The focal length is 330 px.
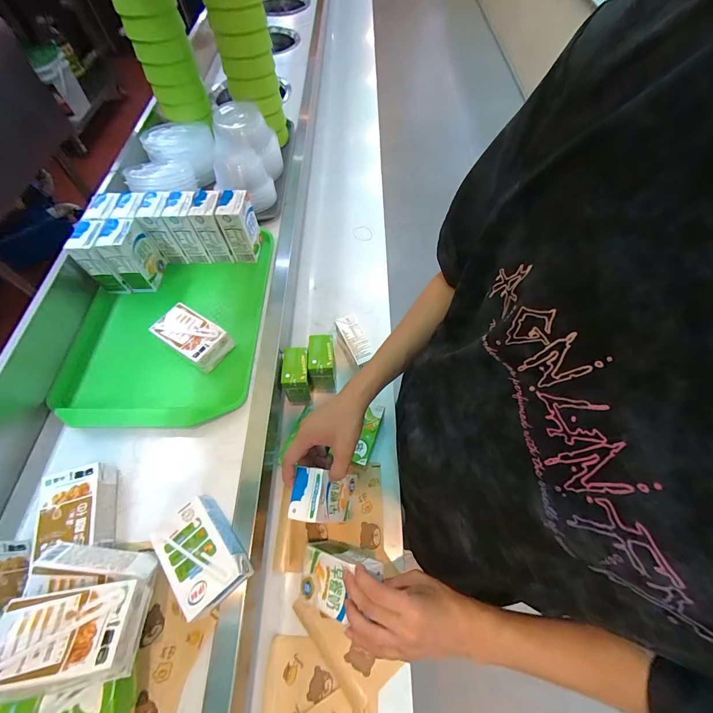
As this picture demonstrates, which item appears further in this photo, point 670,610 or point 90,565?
point 90,565

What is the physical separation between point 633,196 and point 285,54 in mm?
1378

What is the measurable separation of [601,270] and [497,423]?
0.421ft

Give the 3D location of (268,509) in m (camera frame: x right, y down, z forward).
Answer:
(-0.142, 0.247, 0.528)

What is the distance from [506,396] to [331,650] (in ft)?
1.452

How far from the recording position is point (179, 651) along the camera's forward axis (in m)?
0.355

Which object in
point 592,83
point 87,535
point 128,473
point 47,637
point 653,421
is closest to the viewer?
point 653,421

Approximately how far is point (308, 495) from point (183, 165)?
2.208 ft

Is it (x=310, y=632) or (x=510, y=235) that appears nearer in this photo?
(x=510, y=235)

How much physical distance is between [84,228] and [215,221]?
0.203 metres

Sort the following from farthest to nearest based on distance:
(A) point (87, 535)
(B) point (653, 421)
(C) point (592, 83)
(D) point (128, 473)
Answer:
(D) point (128, 473), (A) point (87, 535), (C) point (592, 83), (B) point (653, 421)

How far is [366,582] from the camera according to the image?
0.359 meters

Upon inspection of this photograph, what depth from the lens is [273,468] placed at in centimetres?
52.8

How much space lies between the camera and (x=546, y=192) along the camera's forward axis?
0.209m

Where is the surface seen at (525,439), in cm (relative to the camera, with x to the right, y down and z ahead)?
(11.9, 5.8, 23.1)

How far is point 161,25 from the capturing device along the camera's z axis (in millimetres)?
616

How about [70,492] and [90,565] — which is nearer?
[90,565]

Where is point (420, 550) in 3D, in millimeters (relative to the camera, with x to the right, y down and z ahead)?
(92, 276, 467)

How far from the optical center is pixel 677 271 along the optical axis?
15.3 cm

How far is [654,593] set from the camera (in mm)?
167

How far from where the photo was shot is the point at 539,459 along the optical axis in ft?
0.724

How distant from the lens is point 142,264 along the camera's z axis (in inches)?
21.74

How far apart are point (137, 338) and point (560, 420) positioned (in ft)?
2.000
